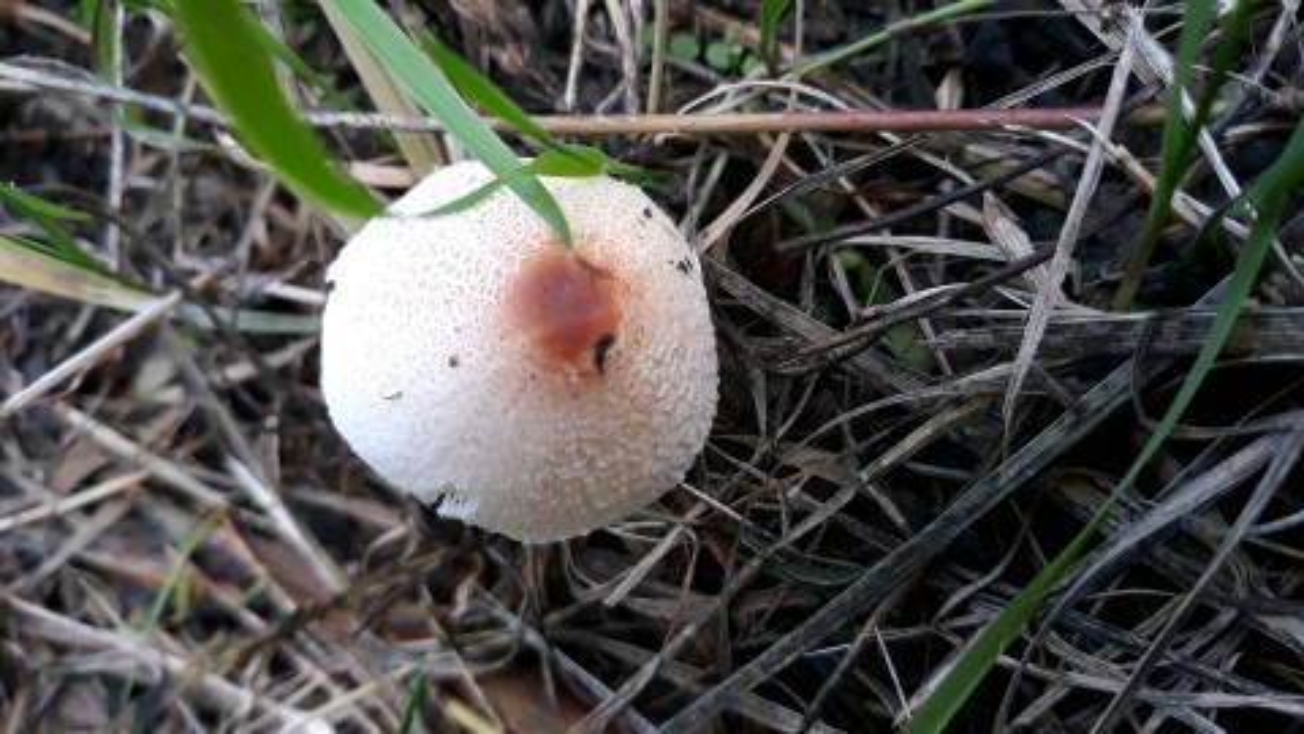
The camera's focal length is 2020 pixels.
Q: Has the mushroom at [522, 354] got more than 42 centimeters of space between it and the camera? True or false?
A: False.
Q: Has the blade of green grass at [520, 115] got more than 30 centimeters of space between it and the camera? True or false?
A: False.
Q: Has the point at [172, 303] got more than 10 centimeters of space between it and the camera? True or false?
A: True.
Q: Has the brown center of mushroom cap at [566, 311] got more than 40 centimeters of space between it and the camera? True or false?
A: False.
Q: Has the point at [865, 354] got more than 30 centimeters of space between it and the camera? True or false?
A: False.
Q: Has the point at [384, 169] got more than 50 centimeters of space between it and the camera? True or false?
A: False.
